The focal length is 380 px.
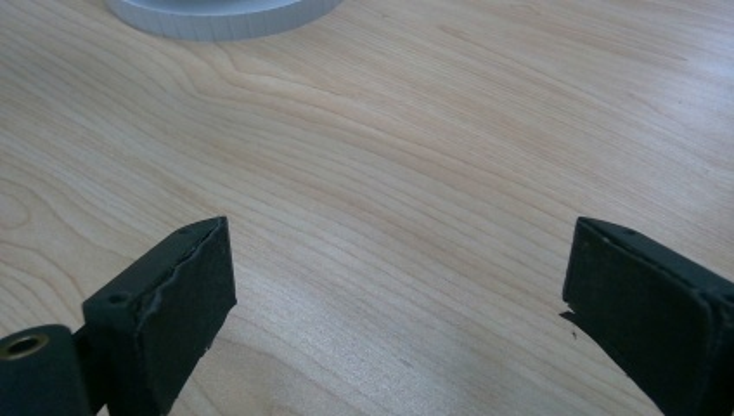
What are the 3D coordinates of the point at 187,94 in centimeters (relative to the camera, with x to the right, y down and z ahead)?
(-9.0, -5.7, 19.0)

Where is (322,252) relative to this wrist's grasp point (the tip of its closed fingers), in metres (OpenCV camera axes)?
(-0.025, 0.010, 0.030)

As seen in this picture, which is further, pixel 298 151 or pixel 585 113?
pixel 585 113

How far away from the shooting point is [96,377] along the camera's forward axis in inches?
2.23

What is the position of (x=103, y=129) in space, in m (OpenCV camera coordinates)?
(-0.122, -0.036, 0.173)

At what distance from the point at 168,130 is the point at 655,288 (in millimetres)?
186

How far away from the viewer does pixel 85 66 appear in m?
0.199

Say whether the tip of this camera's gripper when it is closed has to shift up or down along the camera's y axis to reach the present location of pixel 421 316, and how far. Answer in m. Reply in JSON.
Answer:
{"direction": "down", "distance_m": 0.031}

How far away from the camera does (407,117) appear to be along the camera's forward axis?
0.615 ft

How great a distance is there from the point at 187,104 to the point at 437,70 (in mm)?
133

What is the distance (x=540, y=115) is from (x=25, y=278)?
0.230 metres

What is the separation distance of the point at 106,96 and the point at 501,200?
0.196 m

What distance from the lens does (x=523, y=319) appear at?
132 millimetres

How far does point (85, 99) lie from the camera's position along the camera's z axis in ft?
0.603

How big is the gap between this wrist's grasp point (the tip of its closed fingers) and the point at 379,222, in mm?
39

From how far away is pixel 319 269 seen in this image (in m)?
0.138

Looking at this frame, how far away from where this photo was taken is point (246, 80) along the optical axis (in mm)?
198

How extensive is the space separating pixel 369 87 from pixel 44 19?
0.657 ft

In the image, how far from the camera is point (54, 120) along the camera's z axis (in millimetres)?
175

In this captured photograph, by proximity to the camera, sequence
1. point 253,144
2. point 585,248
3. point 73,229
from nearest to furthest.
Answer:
point 585,248
point 73,229
point 253,144

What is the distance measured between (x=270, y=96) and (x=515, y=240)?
135 millimetres

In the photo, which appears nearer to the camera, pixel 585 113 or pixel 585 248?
pixel 585 248

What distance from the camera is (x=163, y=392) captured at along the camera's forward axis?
61 millimetres

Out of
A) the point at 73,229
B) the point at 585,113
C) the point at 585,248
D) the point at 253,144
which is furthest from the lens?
the point at 585,113

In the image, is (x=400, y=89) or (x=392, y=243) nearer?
(x=392, y=243)

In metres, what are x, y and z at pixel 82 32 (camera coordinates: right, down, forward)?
(-0.165, -0.102, 0.217)

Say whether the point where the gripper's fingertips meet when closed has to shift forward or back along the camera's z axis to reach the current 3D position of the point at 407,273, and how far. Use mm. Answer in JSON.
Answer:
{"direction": "forward", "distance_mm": 27}
